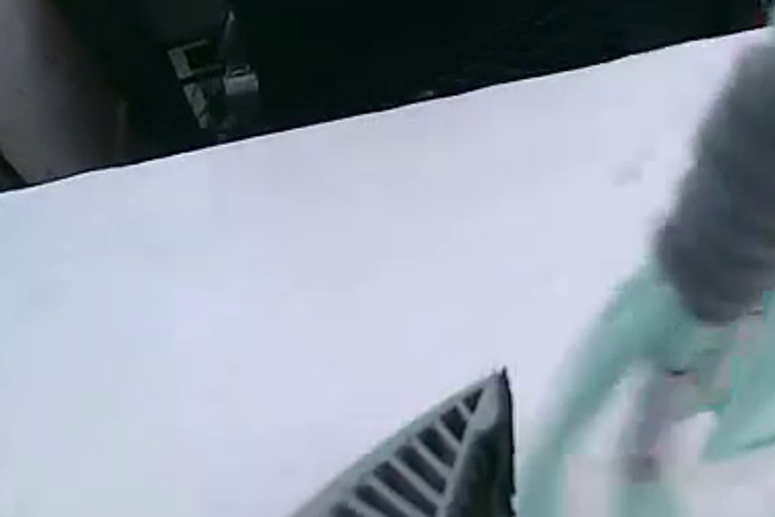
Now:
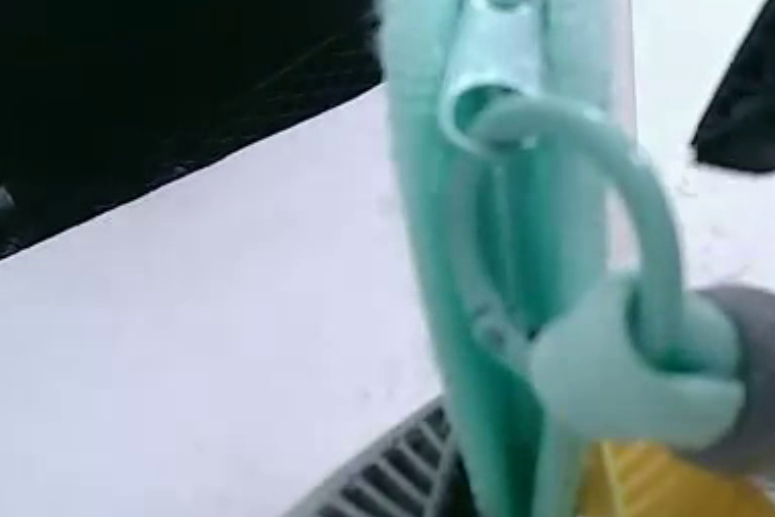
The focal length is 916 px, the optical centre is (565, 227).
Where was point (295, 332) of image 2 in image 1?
[503, 278]
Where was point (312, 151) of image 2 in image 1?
[548, 107]
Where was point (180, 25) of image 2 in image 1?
out of view
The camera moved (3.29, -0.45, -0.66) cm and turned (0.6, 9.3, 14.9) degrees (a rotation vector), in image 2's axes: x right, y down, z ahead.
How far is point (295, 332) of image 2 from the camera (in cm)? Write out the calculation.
Match in image 1: (503, 278)
Lens distortion: small
Without the rotation = (503, 278) rotated by (-0.6, -9.3, -14.9) degrees = (369, 323)
Shift in x = 369 − 295 = 74 px
Pixels from centre = 369 − 565 = -196 px
Depth = (focal length × move right − pixels from centre × move ahead) ÷ shift = (916 × 3.29 − (-196) × (-0.66)) ÷ 74 = (3013.64 − 129.36) ÷ 74 = 2884.28 ÷ 74 = 39.0 cm
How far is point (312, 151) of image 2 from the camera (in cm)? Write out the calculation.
Match in image 1: (548, 107)
Lens distortion: small
Without the rotation = (548, 107) rotated by (-0.6, -9.3, -14.9) degrees = (369, 143)
Shift in x = 369 − 312 = 57 px
Pixels from centre = 369 − 565 = -196 px
Depth = (focal length × move right − pixels from centre × move ahead) ÷ shift = (916 × 3.29 − (-196) × (-0.66)) ÷ 57 = (3013.64 − 129.36) ÷ 57 = 2884.28 ÷ 57 = 50.6 cm
